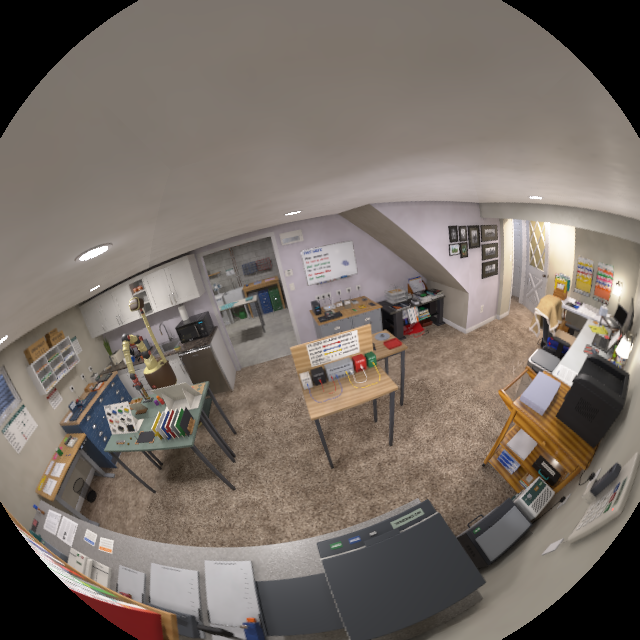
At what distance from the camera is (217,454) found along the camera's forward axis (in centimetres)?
204.9

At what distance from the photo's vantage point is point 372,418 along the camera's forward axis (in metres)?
2.254

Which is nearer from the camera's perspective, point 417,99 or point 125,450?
point 417,99

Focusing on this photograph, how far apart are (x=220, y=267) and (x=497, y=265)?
6819 mm

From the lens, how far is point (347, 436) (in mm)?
2099

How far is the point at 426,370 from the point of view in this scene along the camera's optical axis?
2754mm

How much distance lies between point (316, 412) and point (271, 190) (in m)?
1.376

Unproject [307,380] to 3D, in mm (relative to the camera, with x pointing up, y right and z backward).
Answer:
(-477, -99, -1702)

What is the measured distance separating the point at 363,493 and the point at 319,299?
2.846m

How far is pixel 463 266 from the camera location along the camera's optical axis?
279.3cm

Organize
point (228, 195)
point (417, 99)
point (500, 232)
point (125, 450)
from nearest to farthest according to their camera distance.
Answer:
point (417, 99), point (228, 195), point (125, 450), point (500, 232)

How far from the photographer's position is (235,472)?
181.8cm

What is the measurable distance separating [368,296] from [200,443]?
136.87 inches

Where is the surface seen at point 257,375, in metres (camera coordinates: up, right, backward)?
(-0.912, -1.027, -3.469)

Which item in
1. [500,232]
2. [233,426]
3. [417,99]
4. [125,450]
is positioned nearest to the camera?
[417,99]

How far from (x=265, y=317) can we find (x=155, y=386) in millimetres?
4014

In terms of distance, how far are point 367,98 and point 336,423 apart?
8.437ft

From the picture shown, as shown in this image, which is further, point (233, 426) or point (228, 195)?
point (233, 426)

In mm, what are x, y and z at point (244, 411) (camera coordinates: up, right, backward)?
(-1239, -1022, -2709)

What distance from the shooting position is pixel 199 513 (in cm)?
132.4

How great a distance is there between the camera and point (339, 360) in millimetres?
1799

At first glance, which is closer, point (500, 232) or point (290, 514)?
point (290, 514)

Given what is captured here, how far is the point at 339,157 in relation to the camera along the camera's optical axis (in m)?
0.513
